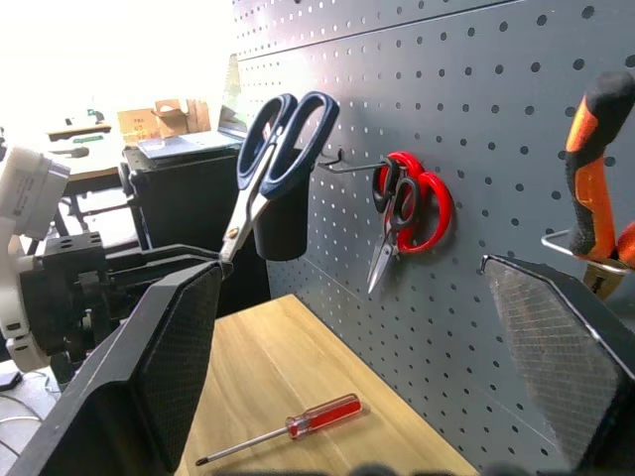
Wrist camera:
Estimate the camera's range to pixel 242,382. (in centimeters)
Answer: 50.5cm.
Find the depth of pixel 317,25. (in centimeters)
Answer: 39.9cm.
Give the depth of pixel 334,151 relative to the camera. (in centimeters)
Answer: 43.4cm.
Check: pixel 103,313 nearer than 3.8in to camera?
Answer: No.
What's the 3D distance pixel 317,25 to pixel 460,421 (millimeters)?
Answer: 416mm.
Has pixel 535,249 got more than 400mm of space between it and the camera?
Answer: No.
